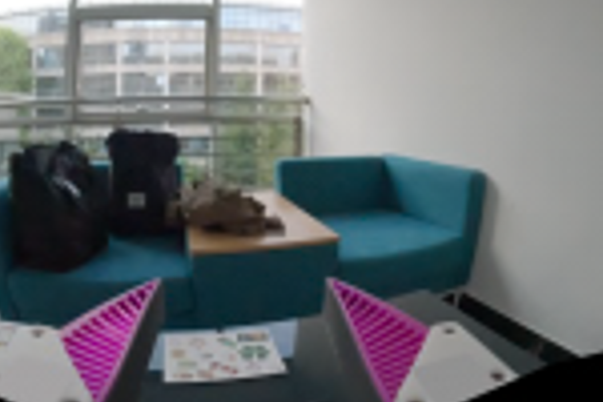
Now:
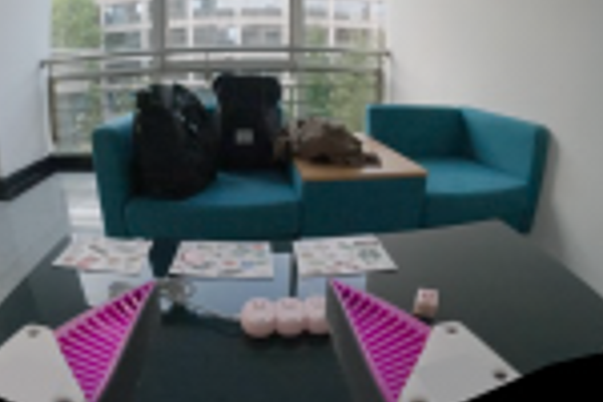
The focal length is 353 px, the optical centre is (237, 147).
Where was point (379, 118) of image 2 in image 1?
[291, 174]
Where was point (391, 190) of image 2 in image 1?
[297, 261]
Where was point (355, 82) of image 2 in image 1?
[274, 131]
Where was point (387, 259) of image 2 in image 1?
[277, 358]
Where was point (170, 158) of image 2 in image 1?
[48, 228]
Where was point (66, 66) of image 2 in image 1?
out of view
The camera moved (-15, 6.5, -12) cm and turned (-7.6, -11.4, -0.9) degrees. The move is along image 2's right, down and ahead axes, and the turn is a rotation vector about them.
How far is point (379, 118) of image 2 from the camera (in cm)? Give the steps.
Same point in image 1: (291, 174)
Lens distortion: too large to triangulate
Depth by eye ≈ 171.8 cm
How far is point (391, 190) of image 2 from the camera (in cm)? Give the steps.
Same point in image 1: (297, 261)
Lens distortion: too large to triangulate
Depth by eye ≈ 111.0 cm
